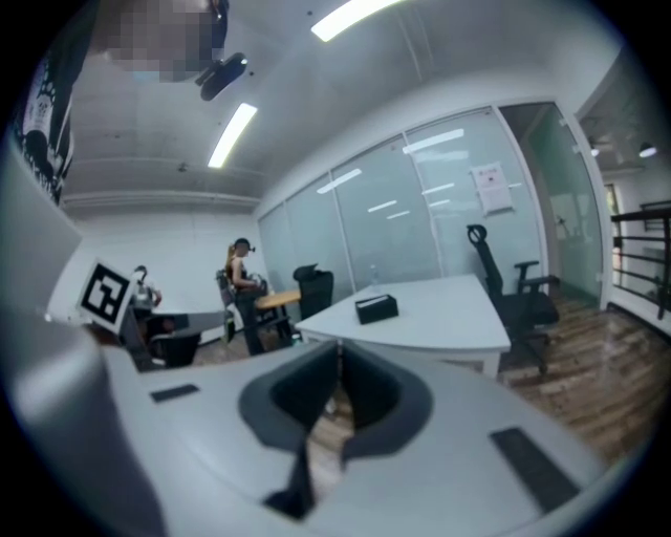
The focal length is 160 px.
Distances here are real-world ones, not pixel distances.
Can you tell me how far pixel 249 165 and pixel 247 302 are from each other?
9.580 ft

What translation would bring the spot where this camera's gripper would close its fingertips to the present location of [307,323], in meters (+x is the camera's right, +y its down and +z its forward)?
(-0.182, 0.304, 0.803)

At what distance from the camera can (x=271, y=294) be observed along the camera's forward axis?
2299 millimetres

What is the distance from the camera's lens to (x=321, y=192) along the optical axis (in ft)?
7.356

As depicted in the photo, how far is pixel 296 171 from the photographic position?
2.505 m

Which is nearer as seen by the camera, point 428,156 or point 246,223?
point 428,156

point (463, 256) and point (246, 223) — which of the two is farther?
point (246, 223)

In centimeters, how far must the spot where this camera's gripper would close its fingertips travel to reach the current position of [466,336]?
56.4

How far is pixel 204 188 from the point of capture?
2.517m

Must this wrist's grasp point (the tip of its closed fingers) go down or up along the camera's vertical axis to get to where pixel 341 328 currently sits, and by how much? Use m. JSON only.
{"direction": "down", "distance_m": 0.266}

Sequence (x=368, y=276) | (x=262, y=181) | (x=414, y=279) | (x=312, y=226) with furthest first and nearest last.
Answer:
(x=262, y=181) → (x=312, y=226) → (x=368, y=276) → (x=414, y=279)

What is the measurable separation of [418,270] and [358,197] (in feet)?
3.785

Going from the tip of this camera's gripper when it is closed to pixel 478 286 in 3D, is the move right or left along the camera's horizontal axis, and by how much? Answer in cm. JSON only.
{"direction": "right", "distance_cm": 87.4}

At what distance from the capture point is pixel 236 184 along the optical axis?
10.255 feet

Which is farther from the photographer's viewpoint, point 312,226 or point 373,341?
point 312,226

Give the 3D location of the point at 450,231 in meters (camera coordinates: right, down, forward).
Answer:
(1.115, -0.336, 1.364)

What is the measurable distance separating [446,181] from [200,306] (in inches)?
167.25

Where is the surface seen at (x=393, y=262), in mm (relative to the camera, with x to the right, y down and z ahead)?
(637, -24, 1765)

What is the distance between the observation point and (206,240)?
8.781 feet

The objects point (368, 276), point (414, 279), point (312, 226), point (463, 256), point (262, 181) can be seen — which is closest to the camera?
point (463, 256)

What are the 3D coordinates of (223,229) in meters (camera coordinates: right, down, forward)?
(-2.537, -0.787, 2.974)

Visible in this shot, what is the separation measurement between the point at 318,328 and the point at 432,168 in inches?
72.05

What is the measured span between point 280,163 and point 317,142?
991mm

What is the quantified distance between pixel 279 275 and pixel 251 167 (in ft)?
8.052

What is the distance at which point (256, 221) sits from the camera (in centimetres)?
341.4

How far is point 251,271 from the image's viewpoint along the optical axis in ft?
10.678

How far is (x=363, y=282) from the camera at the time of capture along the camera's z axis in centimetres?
203.3
